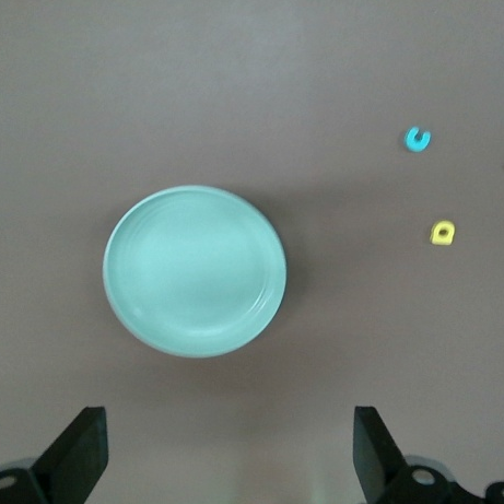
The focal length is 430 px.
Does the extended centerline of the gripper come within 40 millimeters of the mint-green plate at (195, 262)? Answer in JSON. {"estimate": false}
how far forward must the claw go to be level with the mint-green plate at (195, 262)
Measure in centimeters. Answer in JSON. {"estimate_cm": 32.0}
